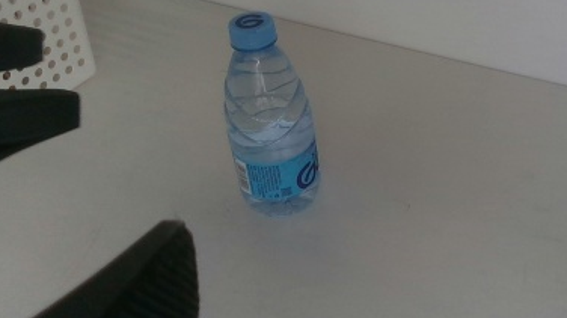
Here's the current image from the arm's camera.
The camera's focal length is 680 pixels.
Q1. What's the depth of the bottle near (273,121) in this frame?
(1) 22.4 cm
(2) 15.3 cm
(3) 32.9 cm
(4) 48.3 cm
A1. (4) 48.3 cm

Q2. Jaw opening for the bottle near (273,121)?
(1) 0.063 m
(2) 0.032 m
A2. (1) 0.063 m

